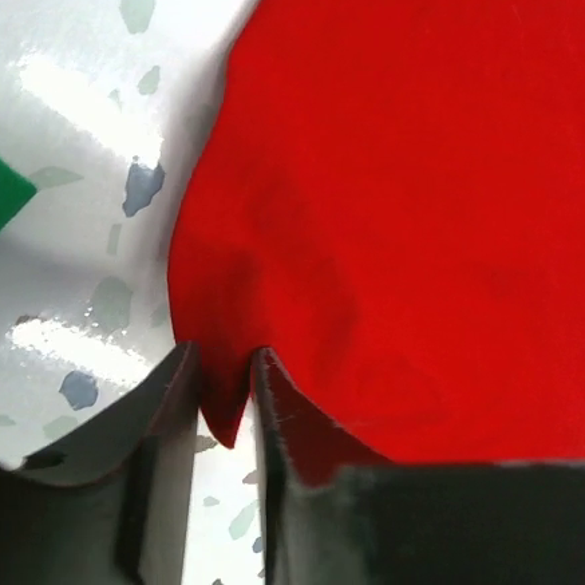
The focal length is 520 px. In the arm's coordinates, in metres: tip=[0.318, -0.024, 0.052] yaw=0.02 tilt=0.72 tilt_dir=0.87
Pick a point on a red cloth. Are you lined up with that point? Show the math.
Red cloth: at (427, 210)
Where the gripper would land if it went straight down: (174, 310)
Offset right in the image ≈ 0.127 m
Offset up in the image ≈ 0.021 m
Image right, in the arm's axes = (cos(yaw), sin(yaw)) = (cos(0.02), sin(0.02)) = (1.000, 0.020)
Image up, in the arm's axes = (-sin(yaw), cos(yaw)) = (-0.020, 1.000)
Move = offset right · image right + offset up · image up = 0.127 · (1.000, 0.020) + 0.021 · (-0.020, 1.000) = (0.127, 0.024) m
New position = tip + move = (0.318, -0.024) + (0.127, 0.024) = (0.445, 0.000) m
Length of the move = √(0.127² + 0.024²) = 0.129 m
Lined up (within 0.02 m)? 0.129 ≥ 0.02, so no
